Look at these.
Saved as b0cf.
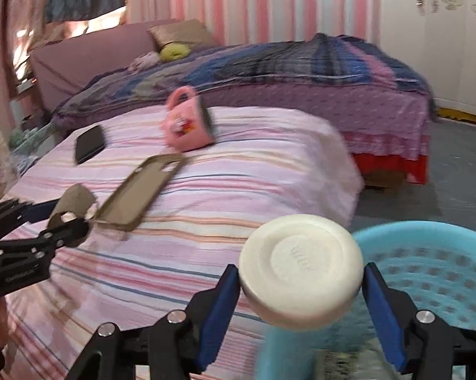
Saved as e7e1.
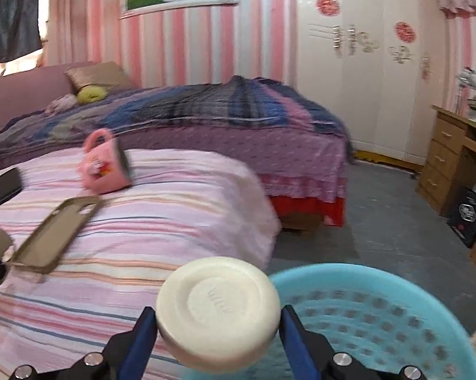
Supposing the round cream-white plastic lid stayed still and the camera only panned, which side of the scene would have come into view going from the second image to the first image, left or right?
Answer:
left
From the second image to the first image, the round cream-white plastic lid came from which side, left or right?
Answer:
left
